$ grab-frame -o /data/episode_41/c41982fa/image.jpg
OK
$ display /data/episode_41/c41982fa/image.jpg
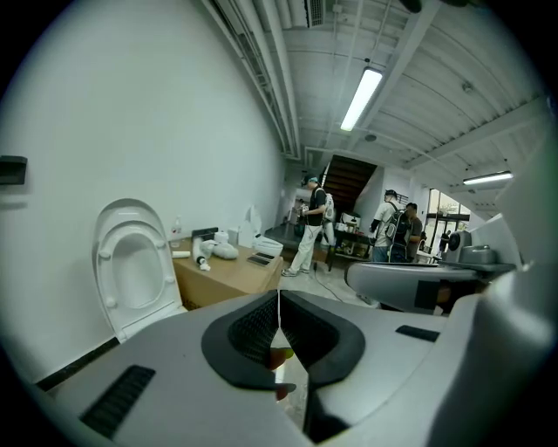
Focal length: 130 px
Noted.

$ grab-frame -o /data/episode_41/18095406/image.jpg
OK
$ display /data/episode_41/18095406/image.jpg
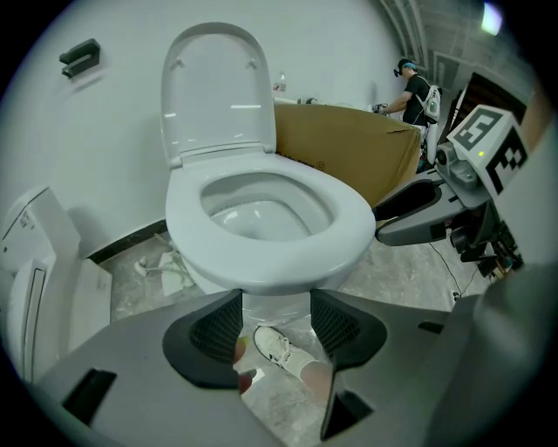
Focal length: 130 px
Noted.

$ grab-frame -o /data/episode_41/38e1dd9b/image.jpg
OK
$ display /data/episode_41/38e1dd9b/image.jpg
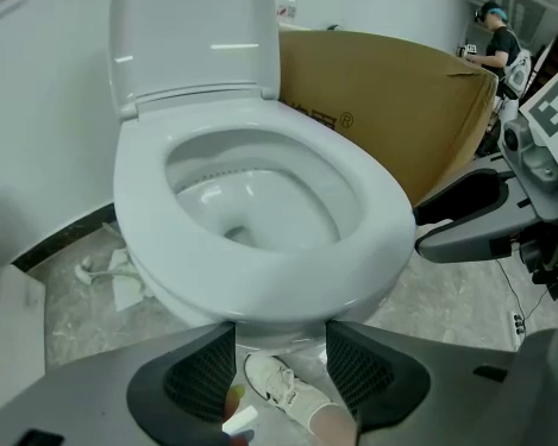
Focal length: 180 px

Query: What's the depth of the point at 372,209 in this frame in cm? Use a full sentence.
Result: By my estimate, the point at 372,209 is 14.5 cm from the camera.
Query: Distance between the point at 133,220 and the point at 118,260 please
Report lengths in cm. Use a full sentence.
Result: The direct distance between the point at 133,220 and the point at 118,260 works out to 64.1 cm.
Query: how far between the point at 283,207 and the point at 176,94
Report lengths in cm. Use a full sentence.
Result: Measured in 3D, the distance from the point at 283,207 to the point at 176,94 is 35.7 cm.
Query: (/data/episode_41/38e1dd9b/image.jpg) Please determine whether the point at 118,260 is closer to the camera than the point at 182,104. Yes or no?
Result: no
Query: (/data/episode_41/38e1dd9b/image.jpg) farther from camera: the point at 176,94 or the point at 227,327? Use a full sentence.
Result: From the camera's viewpoint, the farther of the point at 176,94 and the point at 227,327 is the point at 176,94.
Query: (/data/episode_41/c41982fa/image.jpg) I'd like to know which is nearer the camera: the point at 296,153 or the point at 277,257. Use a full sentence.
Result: Of the point at 296,153 and the point at 277,257, the shallower in depth is the point at 277,257.
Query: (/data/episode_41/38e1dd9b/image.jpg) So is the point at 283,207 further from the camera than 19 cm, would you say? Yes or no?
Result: yes
